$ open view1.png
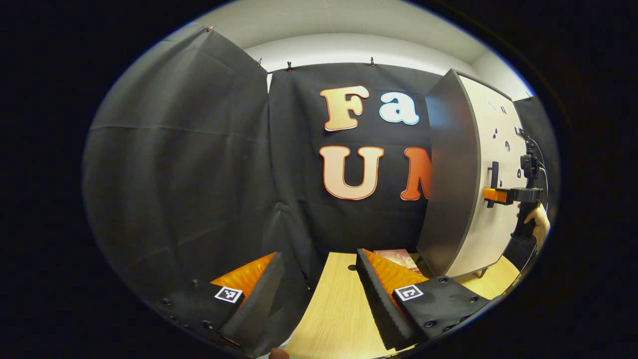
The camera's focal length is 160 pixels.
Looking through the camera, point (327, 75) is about 0.80 m away.
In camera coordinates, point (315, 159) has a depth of 0.88 m.
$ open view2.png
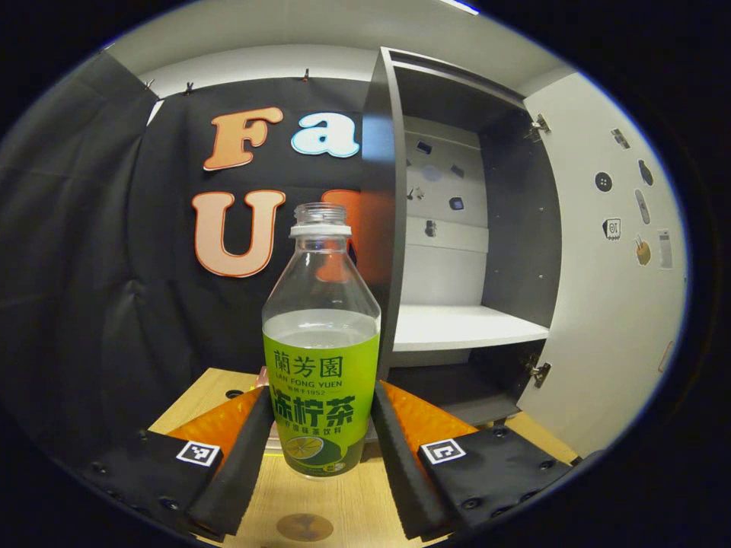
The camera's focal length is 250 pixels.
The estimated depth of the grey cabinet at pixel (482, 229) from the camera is 0.64 m.
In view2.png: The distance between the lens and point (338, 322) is 0.10 m.
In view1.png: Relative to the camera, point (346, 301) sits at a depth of 0.46 m.
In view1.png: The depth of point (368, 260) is 0.12 m.
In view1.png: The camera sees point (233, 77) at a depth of 0.50 m.
